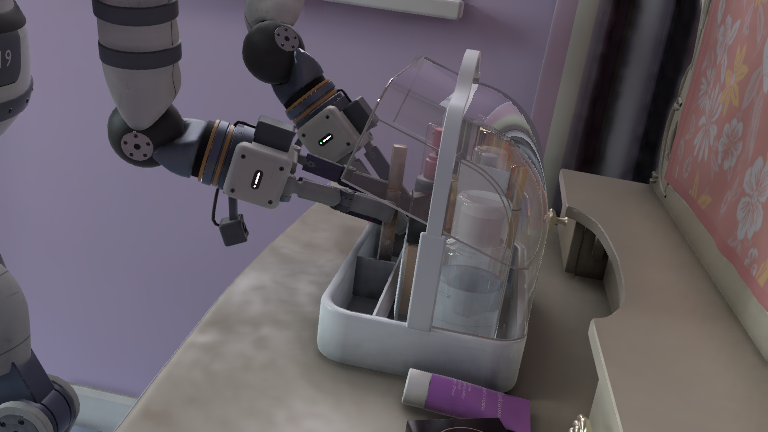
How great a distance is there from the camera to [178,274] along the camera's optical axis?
151.3 centimetres

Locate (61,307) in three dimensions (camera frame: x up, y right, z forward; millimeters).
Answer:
(-198, -697, 1588)

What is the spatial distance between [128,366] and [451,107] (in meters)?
1.279

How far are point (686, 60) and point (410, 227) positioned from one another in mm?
641

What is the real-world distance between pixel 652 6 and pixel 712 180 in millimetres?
410

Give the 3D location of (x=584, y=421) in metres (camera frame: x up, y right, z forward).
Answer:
(-0.138, 0.135, 0.495)

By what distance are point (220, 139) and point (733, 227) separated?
465 mm

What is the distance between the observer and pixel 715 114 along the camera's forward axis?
2.499 feet

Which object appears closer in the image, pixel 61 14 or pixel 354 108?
pixel 354 108

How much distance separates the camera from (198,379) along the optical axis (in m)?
0.576

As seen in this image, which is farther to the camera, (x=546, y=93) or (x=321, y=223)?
(x=546, y=93)

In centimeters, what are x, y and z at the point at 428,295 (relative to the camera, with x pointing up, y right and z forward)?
(-6.4, 3.6, 58.8)

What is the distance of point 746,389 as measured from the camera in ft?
1.629

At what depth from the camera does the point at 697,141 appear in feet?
2.660

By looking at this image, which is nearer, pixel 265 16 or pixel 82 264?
pixel 265 16

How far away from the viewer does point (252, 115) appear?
1.382 meters

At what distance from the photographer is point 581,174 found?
1007 mm

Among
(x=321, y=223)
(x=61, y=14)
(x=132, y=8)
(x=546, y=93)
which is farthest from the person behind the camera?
(x=61, y=14)

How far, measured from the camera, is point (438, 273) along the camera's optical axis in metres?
0.581

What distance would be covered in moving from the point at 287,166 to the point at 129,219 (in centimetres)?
92.7

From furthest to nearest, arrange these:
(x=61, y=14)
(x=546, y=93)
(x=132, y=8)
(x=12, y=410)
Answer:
(x=61, y=14)
(x=546, y=93)
(x=12, y=410)
(x=132, y=8)

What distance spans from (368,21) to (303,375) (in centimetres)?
83.8

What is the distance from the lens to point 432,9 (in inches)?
47.63
